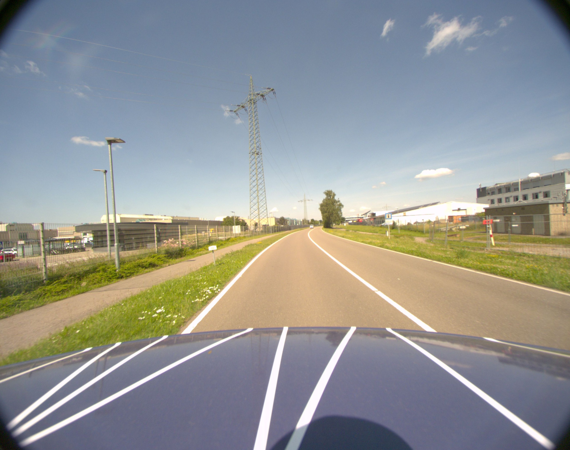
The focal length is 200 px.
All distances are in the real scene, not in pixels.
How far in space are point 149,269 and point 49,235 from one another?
374 cm

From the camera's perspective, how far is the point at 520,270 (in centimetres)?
634

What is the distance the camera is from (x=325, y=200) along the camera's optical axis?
7795cm

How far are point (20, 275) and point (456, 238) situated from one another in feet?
112

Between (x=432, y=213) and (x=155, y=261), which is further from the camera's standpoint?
(x=432, y=213)

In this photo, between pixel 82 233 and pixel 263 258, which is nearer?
pixel 82 233

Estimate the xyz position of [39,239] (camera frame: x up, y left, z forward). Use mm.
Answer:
(-363, 7069, 5749)

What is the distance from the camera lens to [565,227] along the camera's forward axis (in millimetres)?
18686

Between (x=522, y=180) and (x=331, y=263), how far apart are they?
306ft

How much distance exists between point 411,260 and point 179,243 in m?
13.4

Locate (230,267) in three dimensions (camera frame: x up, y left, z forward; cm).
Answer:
(-163, 223, 804)

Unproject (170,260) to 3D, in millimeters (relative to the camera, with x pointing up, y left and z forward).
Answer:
(-2016, 6917, 11993)

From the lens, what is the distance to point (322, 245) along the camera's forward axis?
52.2ft

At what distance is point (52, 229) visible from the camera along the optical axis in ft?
19.9

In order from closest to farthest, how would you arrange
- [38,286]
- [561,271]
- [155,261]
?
[38,286]
[561,271]
[155,261]

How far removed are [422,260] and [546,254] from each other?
27.5 ft

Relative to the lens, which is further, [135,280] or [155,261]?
[155,261]

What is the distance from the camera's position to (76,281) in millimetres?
6438

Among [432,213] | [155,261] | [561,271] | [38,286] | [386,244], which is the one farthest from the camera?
[432,213]

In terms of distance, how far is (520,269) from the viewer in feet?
21.2

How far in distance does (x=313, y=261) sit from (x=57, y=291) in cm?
850

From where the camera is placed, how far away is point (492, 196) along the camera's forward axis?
246 ft

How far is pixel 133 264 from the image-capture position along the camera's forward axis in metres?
8.79
